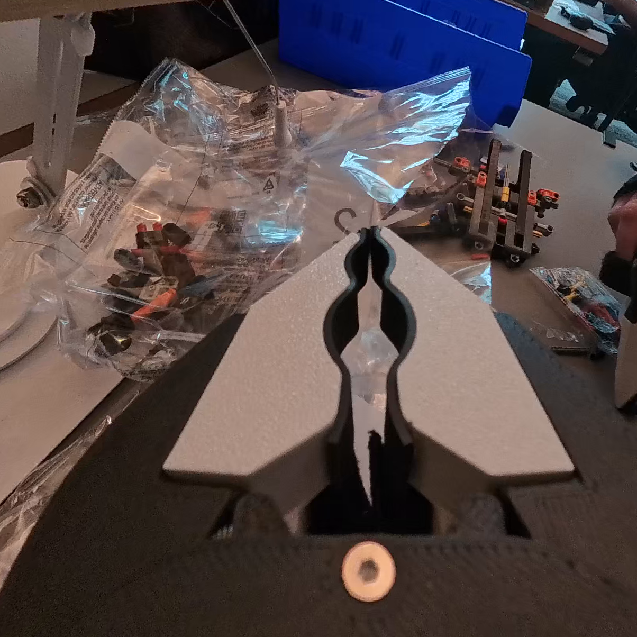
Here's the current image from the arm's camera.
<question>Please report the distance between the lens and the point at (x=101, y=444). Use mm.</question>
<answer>75 mm</answer>
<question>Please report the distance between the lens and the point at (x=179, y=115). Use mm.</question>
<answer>324 mm</answer>
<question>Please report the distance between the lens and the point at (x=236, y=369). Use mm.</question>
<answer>85 mm</answer>
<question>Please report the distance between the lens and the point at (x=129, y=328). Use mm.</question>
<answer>218 mm</answer>
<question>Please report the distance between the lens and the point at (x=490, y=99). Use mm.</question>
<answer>429 mm</answer>
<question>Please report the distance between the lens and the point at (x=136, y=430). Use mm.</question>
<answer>76 mm</answer>
